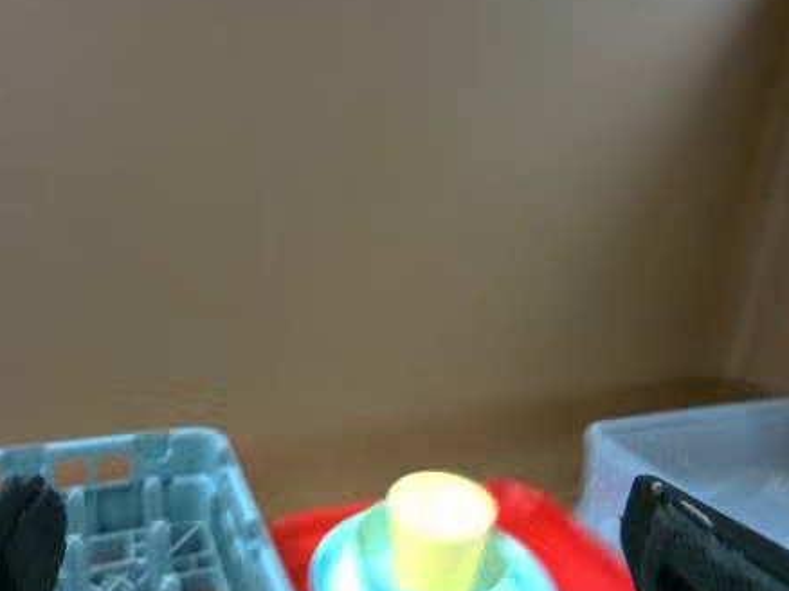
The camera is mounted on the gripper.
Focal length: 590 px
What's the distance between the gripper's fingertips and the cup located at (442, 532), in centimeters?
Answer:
about 33 cm
